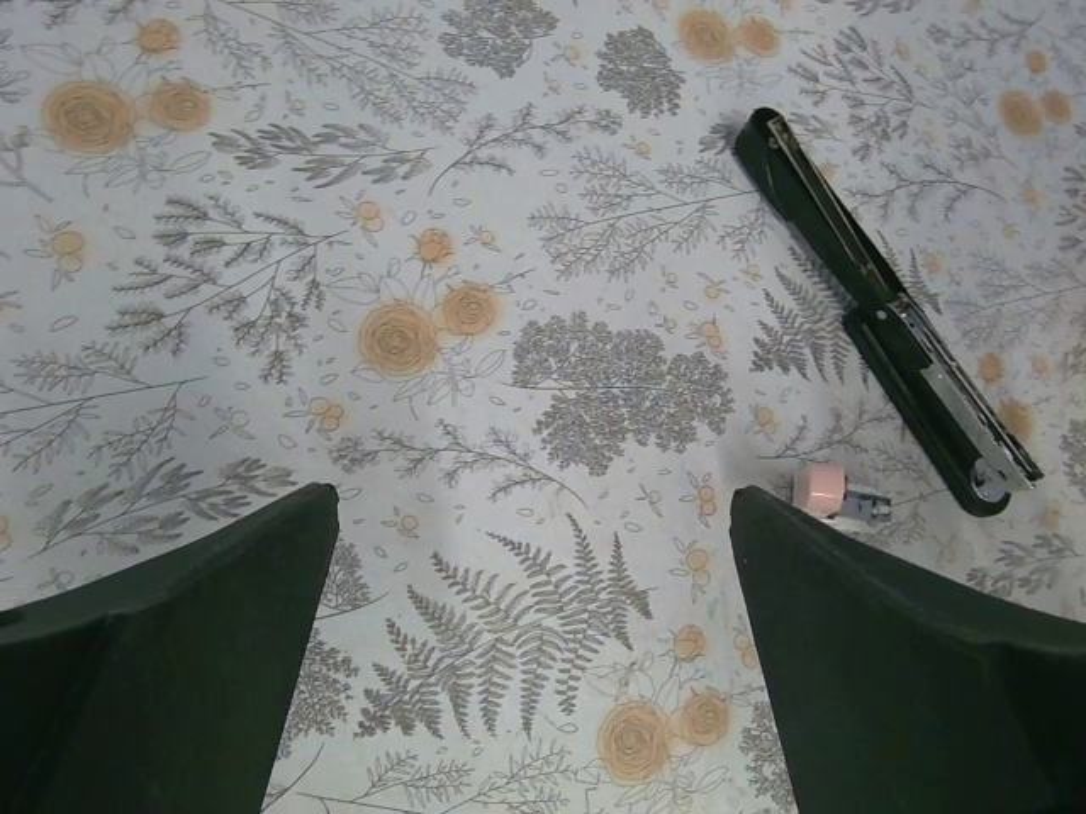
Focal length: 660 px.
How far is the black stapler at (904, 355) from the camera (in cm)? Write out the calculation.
Real size ≈ 28.7 cm
Edge pixels: (740, 130), (1009, 499)
Apparent size = √((1009 − 740)² + (499 − 130)²) = 457 px
Distance from the camera = focal length × real size ÷ apparent size = 660 × 28.7 ÷ 457 = 41.4 cm
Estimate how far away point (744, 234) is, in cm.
40.7
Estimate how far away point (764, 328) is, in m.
0.399
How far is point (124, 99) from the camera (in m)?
0.324
